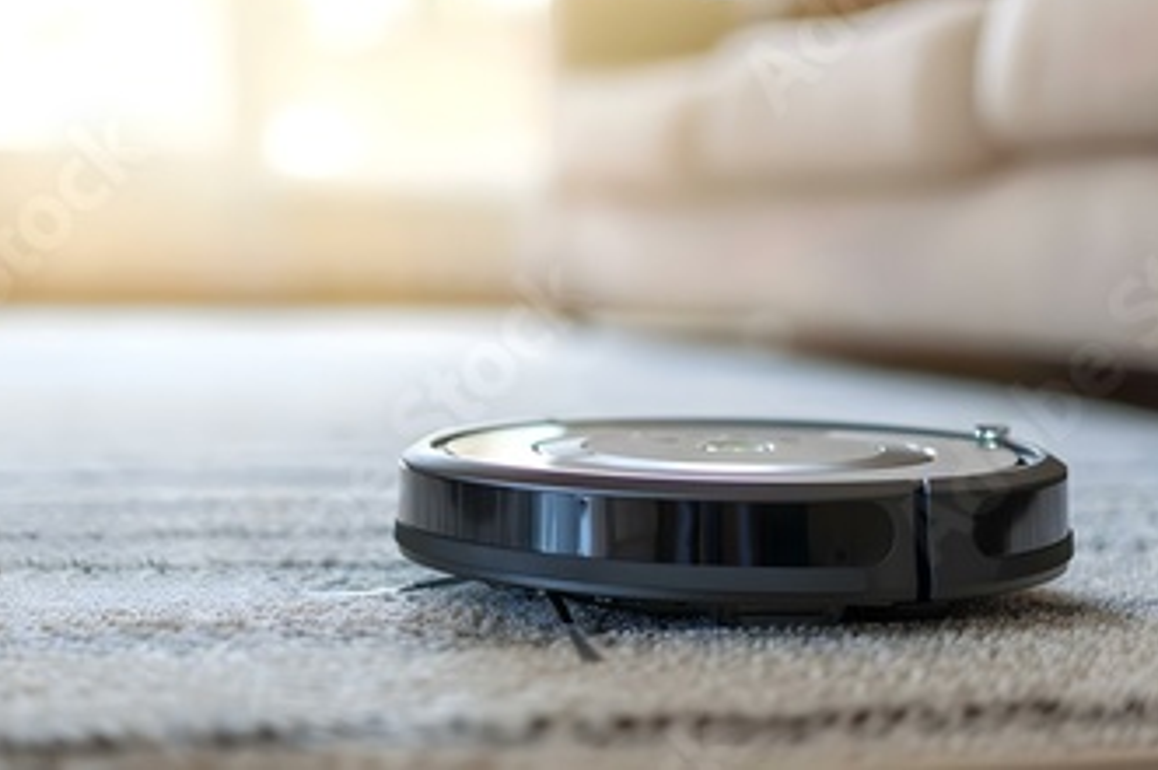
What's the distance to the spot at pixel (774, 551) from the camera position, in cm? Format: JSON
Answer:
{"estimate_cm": 138.2}
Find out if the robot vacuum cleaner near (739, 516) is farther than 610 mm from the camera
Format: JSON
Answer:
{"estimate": true}
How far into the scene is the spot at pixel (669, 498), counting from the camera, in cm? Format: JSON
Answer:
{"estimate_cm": 138.4}
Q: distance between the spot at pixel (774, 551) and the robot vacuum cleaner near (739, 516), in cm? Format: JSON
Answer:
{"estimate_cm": 2.7}
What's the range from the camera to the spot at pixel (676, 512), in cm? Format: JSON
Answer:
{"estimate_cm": 138.4}
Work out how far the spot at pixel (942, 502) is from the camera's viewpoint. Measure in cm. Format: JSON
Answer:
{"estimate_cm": 140.1}
